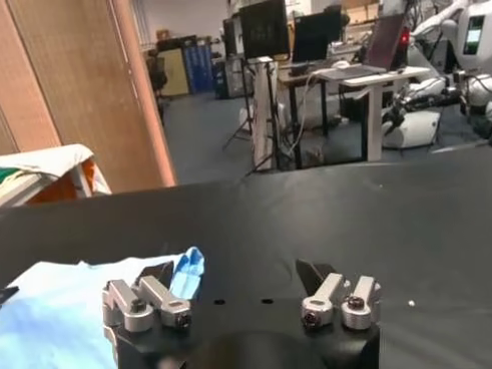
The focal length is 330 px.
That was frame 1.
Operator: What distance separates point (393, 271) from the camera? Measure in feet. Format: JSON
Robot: {"answer_ft": 1.3}
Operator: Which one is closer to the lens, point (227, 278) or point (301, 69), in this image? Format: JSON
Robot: {"answer": "point (227, 278)"}
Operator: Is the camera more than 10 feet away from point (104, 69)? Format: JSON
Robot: {"answer": false}
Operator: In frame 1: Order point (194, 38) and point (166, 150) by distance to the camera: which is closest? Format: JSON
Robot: {"answer": "point (166, 150)"}
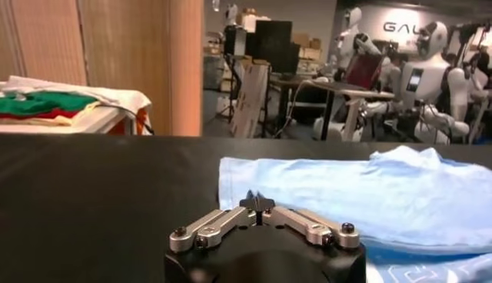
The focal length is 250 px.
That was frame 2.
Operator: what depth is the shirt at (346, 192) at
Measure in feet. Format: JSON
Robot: {"answer_ft": 1.3}
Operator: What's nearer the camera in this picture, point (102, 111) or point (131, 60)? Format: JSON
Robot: {"answer": "point (102, 111)"}
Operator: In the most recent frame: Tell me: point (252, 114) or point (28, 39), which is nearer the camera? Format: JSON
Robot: {"answer": "point (28, 39)"}
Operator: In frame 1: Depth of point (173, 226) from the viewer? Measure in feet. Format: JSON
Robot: {"answer_ft": 1.9}
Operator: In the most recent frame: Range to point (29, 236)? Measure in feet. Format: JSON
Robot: {"answer_ft": 0.8}
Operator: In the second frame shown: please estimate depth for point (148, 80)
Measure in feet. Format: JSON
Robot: {"answer_ft": 5.6}
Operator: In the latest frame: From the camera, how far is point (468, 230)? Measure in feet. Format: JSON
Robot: {"answer_ft": 1.0}
